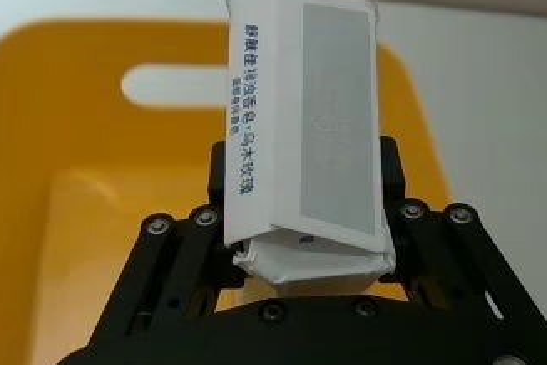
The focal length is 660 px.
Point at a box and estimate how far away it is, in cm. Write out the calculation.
Location: (305, 213)
Opposite edges: (227, 145), (379, 141)
Size in the image = √((379 − 227)² + (145 − 141)²) = 152 px
Physical size ≈ 3.3 cm
Distance = focal length × physical size ÷ size in the image = 660 × 3.3 ÷ 152 = 14.3 cm
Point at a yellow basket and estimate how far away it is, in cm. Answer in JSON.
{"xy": [59, 164], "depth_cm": 36.5}
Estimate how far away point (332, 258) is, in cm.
13.7
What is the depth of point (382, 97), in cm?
33.1
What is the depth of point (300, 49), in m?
0.144
